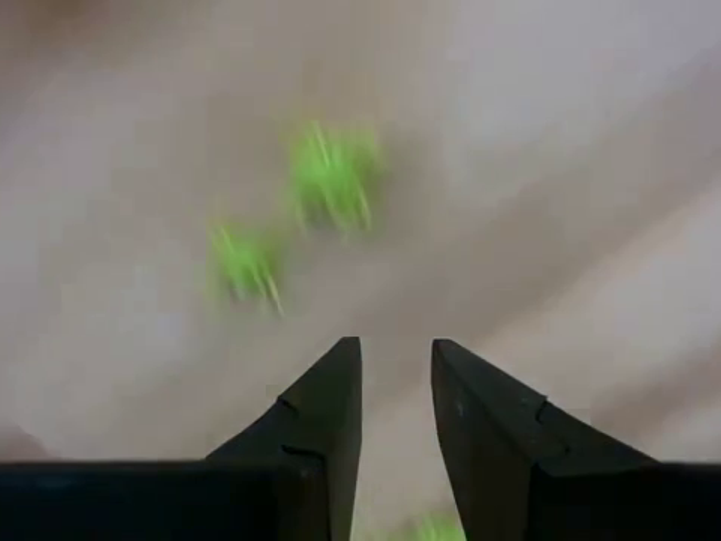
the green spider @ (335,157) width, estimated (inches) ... 1
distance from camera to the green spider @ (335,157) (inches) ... 6
